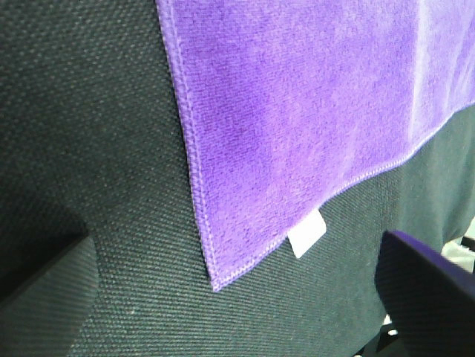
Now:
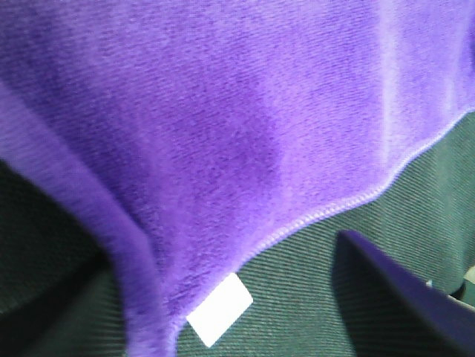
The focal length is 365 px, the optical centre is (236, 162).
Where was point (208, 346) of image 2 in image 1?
[297, 258]
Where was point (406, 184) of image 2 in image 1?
[415, 162]
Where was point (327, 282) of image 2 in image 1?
[365, 229]
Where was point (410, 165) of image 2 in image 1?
[419, 147]
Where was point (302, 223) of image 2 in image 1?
[358, 179]
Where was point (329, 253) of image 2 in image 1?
[369, 206]
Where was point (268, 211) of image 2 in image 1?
[343, 164]
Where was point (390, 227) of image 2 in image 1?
[403, 194]
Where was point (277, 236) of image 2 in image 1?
[345, 185]
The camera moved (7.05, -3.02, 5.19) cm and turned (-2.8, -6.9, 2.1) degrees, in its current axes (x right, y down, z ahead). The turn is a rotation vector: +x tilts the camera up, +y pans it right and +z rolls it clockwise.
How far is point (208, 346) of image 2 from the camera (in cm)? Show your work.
Same point in image 1: (297, 258)
Lens distortion: small
Corrected for the turn = (297, 258) rotated by (2.8, 6.9, -2.1) degrees = (346, 238)
Disparity in x = 346 - 208 = 138 px
Pixels from centre = 346 - 236 = 110 px
Depth = (focal length × move right - pixels from centre × move ahead) / disparity = (365 × 7.05 - 110 × 5.19) / 138 = (2573.25 - 570.9) / 138 = 2002.35 / 138 = 14.5 cm
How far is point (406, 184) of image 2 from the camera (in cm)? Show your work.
Same point in image 1: (415, 162)
Lens distortion: small
Corrected for the turn = (415, 162) rotated by (2.8, 6.9, -2.1) degrees = (473, 136)
Disparity in x = 473 - 406 = 67 px
Pixels from centre = 473 - 236 = 237 px
Depth = (focal length × move right - pixels from centre × move ahead) / disparity = (365 × 7.05 - 237 × 5.19) / 67 = (2573.25 - 1230.03) / 67 = 1343.22 / 67 = 20.0 cm
